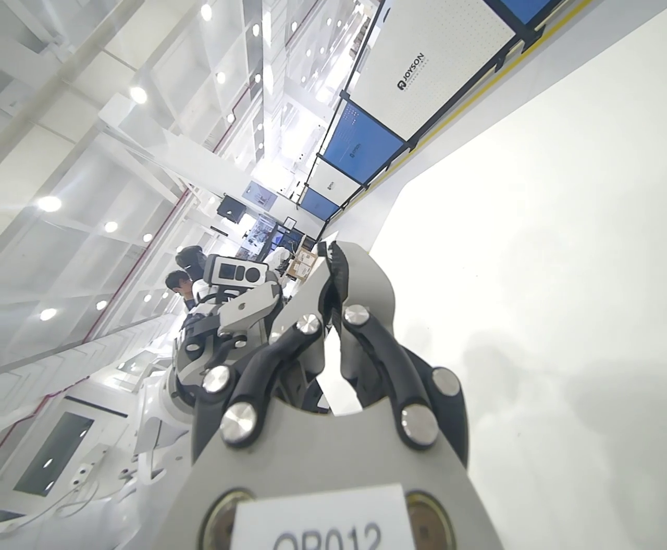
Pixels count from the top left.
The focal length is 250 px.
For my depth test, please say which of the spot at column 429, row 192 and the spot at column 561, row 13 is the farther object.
The spot at column 561, row 13.
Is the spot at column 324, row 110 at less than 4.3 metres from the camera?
No.
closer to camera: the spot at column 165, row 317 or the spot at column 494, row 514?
The spot at column 494, row 514.
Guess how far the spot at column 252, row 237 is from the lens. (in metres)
Around 5.46 metres.
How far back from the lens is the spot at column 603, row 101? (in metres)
Around 0.25 metres.
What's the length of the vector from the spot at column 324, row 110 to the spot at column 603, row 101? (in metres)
Around 6.63 metres.
